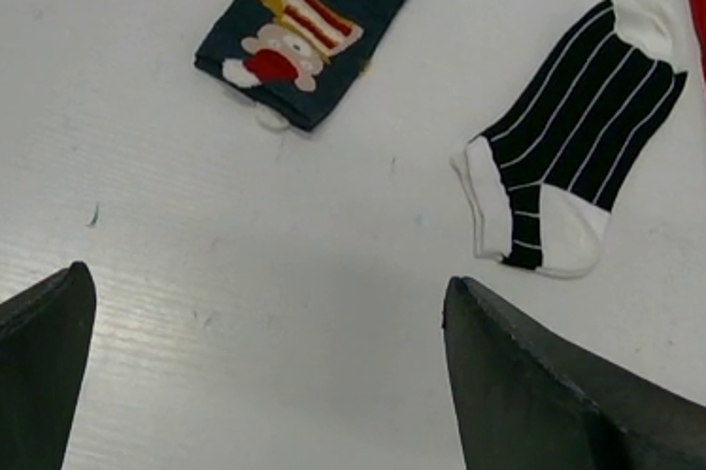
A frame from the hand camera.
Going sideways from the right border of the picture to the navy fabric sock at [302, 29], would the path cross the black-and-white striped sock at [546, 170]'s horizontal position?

Yes.

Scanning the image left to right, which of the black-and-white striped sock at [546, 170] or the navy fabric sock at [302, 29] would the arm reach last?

The black-and-white striped sock.

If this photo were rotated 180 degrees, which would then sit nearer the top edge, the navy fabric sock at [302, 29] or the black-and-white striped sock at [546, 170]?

The black-and-white striped sock.

